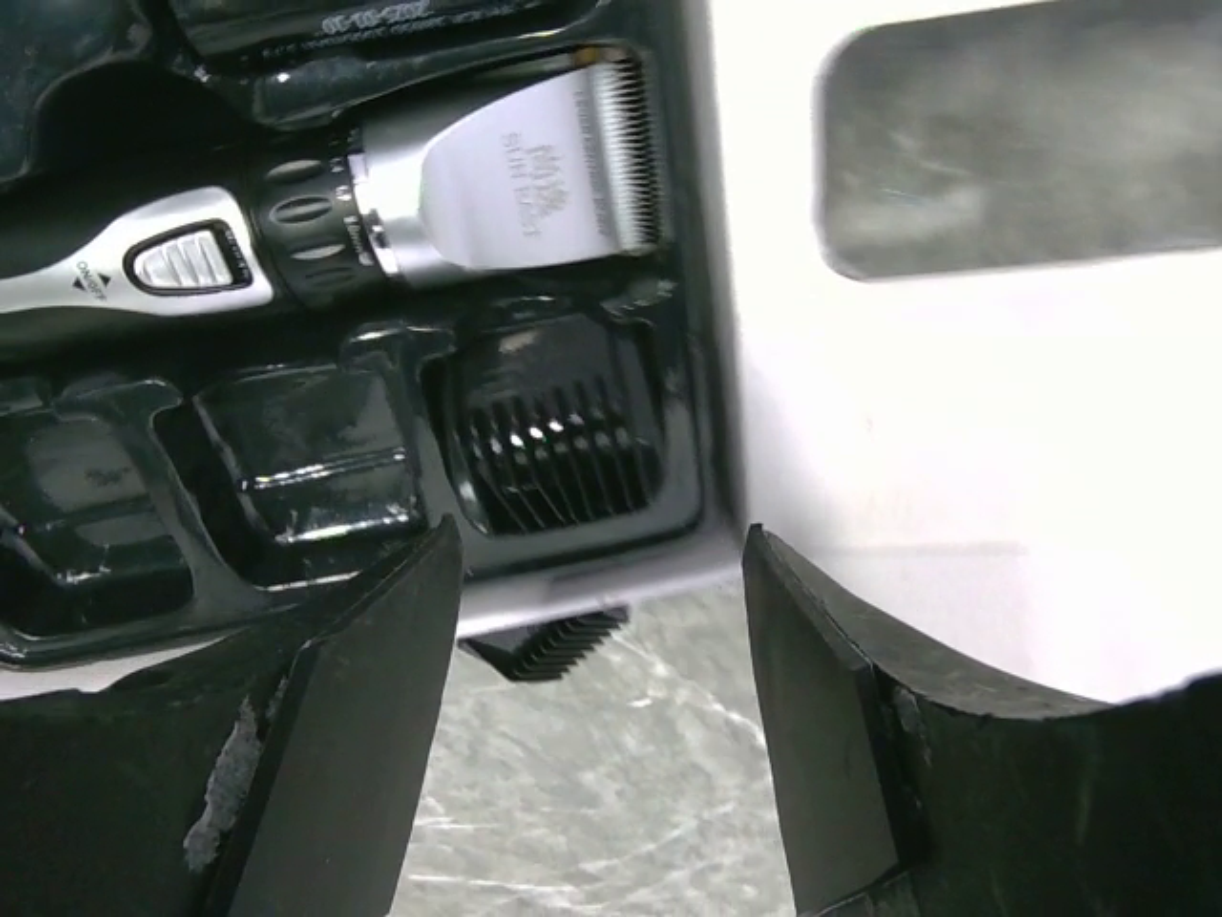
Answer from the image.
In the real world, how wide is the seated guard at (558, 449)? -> 5.0 centimeters
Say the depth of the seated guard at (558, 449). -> 18.1 centimeters
